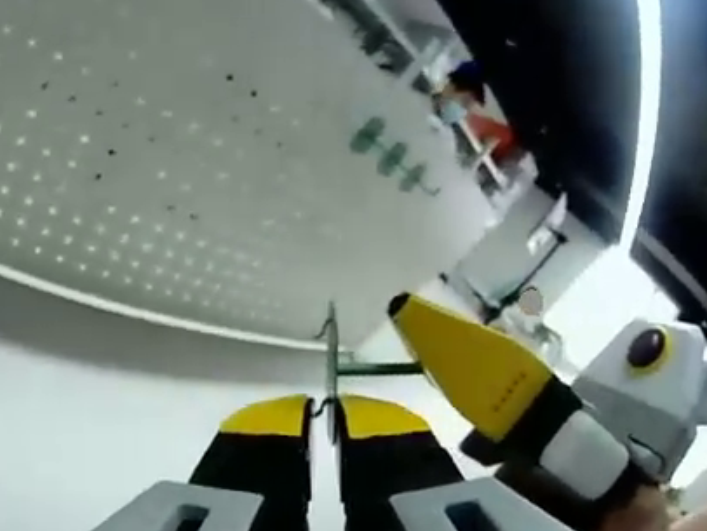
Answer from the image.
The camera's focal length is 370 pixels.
the point at (204, 432) depth: 0.336m.
the white pegboard seen at (157, 126) depth: 0.250m.
the point at (213, 347) depth: 0.444m.
the point at (171, 77) depth: 0.229m.
the point at (469, 390) depth: 0.093m.
the point at (572, 35) depth: 2.092m.
depth reading for the point at (632, 169): 3.076m.
